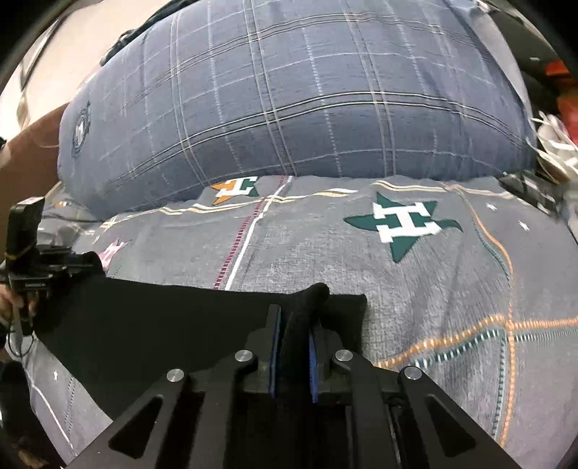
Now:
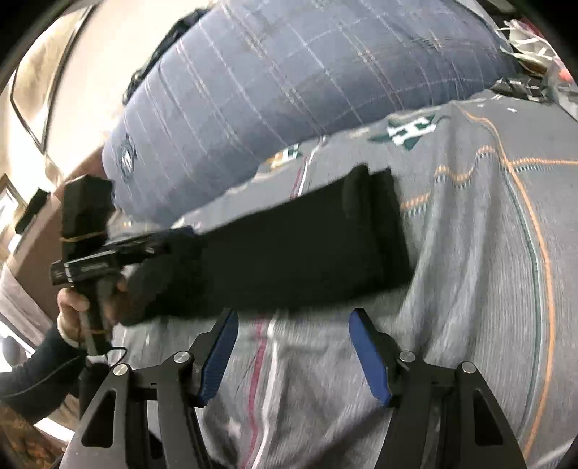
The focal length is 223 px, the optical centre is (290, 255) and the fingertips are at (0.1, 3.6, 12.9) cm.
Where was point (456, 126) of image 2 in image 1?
[463, 244]
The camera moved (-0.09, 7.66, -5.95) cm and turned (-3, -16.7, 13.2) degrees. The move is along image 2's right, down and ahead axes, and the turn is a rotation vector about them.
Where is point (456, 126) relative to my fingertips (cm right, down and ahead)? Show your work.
Match in image 1: (463, 244)
Lens distortion: too large to triangulate
Depth: about 14.9 cm
Right of the camera: about 16.7 cm
Down from the camera: about -13.1 cm
Offset = (right, down, depth) - fingertips = (16.7, -13.1, 14.9) - (0.1, 3.6, 12.9) = (16.6, -16.7, 2.0) cm
Between the fingers? no
